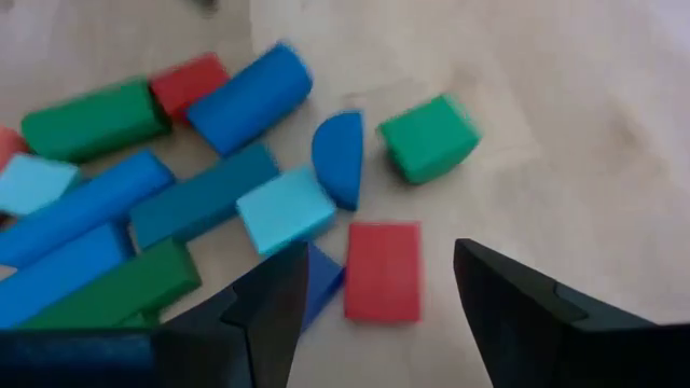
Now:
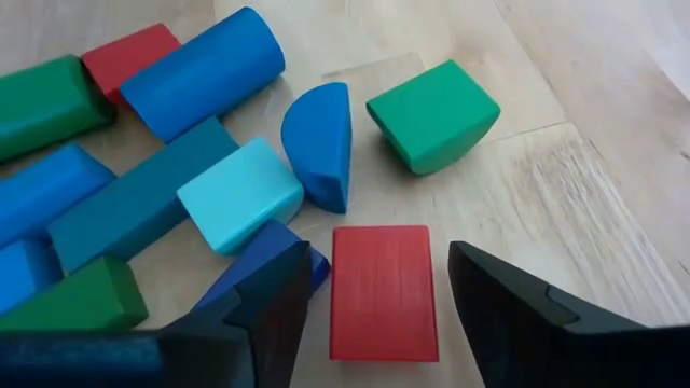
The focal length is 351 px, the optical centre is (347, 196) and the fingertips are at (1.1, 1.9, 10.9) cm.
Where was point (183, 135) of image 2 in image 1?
[239, 153]
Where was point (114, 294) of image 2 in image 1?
[179, 267]
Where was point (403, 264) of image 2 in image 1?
[400, 251]
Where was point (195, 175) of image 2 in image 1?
[249, 188]
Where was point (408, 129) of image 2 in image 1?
[408, 150]
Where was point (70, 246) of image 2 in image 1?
[145, 229]
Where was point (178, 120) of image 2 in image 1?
[231, 139]
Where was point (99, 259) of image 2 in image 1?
[167, 240]
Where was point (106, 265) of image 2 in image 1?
[173, 245]
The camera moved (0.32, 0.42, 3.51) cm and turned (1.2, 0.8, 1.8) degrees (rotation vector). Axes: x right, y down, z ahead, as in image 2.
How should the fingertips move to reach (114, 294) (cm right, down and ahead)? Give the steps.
In image 1: (179, 267)
Lens distortion: small
Without the rotation = (179, 267) rotated by (-1.2, -0.8, -1.8) degrees = (175, 281)
Shift in x = 175 - 114 = 61 px
Pixels from centre = 175 - 347 = -172 px
Depth = (focal length * move right - pixels from centre * move ahead) / shift = (351 * 0.32 - (-172) * 3.51) / 61 = (112.32 - (-603.72)) / 61 = 716.04 / 61 = 11.7 cm
Right of the camera = (x - centre x) * depth / focal length = (114 - 347) * 11.7 / 351 = -7.8 cm
Down from the camera = (y - centre y) * depth / focal length = (294 - 196) * 11.7 / 351 = 3.3 cm
From the fingertips = (right, down, depth) - fingertips = (-7.8, 3.3, 11.7) - (1.1, 1.9, 10.9) = (-8.9, 1.4, 0.8) cm
If I closed now, would that point be between the fingertips? no
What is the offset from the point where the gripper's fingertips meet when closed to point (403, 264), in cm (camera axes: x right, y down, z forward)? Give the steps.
In image 1: (400, 251)
Lens distortion: small
Without the rotation = (400, 251) rotated by (-1.2, -0.8, -1.8) degrees = (397, 257)
Shift in y = 257 - 264 = -7 px, too small to triangulate
Depth ~ 9.8 cm
Right of the camera = (x - centre x) * depth / focal length = (403 - 347) * 9.8 / 351 = 1.6 cm
Down from the camera = (y - centre y) * depth / focal length = (264 - 196) * 9.8 / 351 = 1.9 cm
From the fingertips = (right, down, depth) - fingertips = (1.6, 1.9, 9.8) - (1.1, 1.9, 10.9) = (0.5, 0.0, -1.1) cm
If I closed now, would that point be between the fingertips? yes
